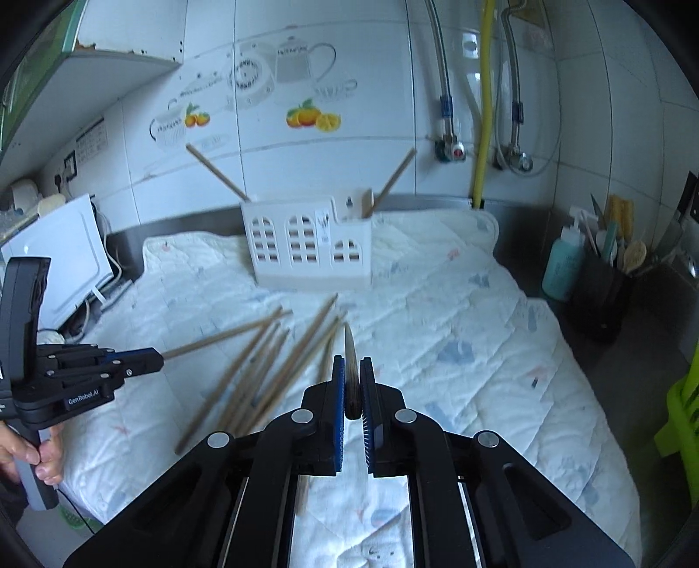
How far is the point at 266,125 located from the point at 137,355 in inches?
17.45

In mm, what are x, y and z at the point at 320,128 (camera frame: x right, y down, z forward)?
(-52, -306, 417)

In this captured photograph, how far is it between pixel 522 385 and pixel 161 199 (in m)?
0.748

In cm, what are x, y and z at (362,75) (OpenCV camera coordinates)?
(2.4, -39.1, 35.6)

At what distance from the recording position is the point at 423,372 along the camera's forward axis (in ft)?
0.856

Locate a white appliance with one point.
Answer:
(56,261)

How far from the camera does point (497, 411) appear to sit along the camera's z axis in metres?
0.208

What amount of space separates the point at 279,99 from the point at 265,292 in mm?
357

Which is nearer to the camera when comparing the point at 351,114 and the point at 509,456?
the point at 509,456

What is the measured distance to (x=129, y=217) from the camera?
51.2cm

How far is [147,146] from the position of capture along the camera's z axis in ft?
1.362

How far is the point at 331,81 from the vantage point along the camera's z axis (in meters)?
0.365

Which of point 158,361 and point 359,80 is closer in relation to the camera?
point 158,361

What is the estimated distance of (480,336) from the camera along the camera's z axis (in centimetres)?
29.6

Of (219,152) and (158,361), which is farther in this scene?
(219,152)

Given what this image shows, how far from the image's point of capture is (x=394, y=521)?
0.139m

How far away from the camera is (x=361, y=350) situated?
0.296 metres

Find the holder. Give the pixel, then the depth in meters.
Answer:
(306, 248), 0.380 meters

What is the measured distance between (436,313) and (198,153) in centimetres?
54.1
